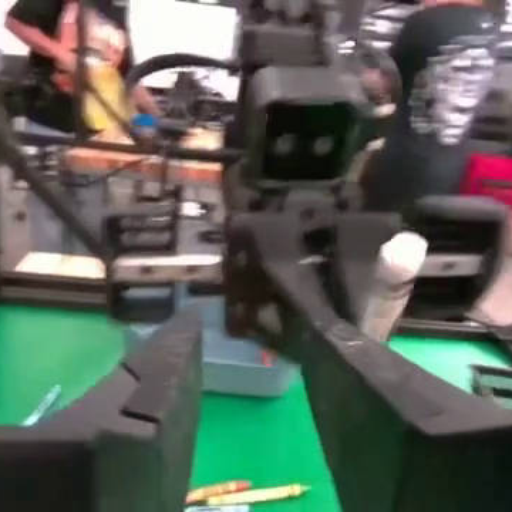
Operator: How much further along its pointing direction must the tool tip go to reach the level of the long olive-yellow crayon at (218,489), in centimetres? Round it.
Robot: 19 cm
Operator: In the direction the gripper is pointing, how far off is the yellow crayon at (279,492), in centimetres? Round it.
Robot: 19 cm
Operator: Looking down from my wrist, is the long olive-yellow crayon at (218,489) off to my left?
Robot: Yes
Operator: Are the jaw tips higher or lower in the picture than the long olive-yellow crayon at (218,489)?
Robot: Higher
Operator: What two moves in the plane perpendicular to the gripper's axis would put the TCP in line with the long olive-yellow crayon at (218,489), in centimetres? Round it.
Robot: 1 cm to the left, 26 cm down
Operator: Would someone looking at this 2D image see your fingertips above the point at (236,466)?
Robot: Yes
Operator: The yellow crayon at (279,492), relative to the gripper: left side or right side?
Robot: Right
